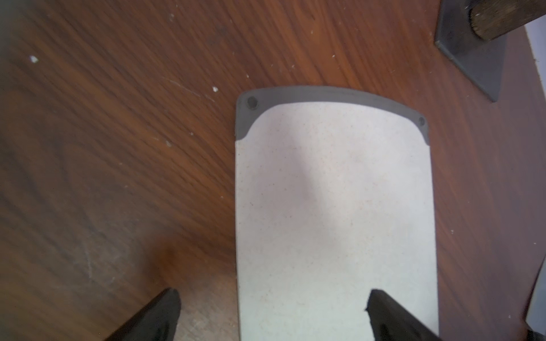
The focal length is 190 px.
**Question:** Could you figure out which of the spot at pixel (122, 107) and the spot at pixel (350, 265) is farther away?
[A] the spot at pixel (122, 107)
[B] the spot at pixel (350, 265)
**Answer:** [B]

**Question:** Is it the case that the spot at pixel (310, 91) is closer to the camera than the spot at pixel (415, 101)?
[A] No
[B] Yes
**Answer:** [B]

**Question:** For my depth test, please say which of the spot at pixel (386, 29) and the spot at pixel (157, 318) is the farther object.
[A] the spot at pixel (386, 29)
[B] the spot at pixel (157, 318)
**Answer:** [A]

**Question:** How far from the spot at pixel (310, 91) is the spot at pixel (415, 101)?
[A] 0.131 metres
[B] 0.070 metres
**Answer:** [A]

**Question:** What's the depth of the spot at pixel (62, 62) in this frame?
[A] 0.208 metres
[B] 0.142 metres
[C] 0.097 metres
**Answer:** [C]

